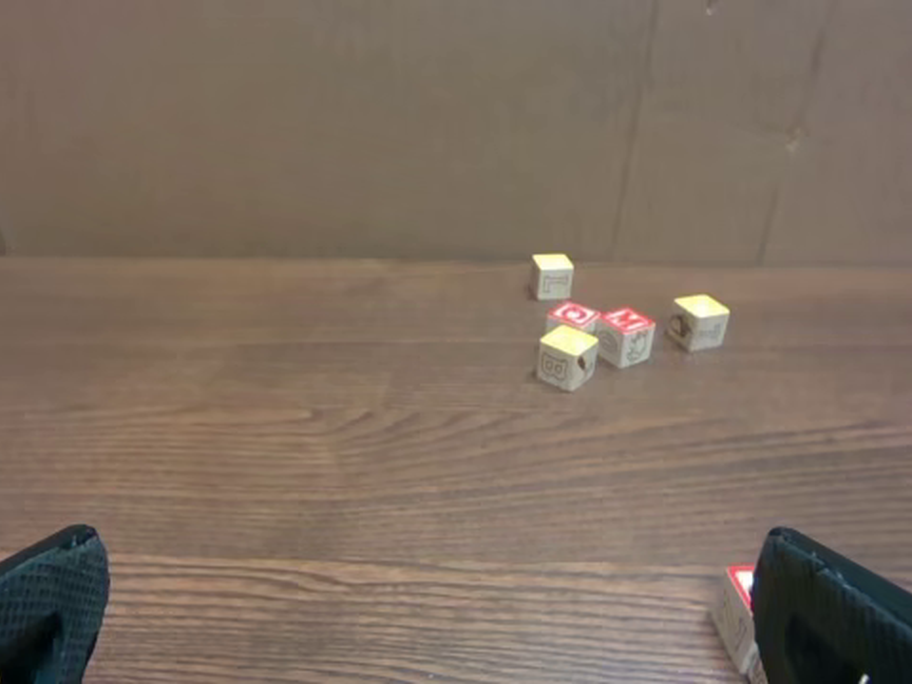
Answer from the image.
If we only count the gripper's forward direction, how far is the pale block @ [624, 325] from the fingertips in mm? Answer: About 328 millimetres
In which direction and by how much should the end effector translate sideways to align with the pale block @ [624, 325] in mm? Answer: Right 143 millimetres
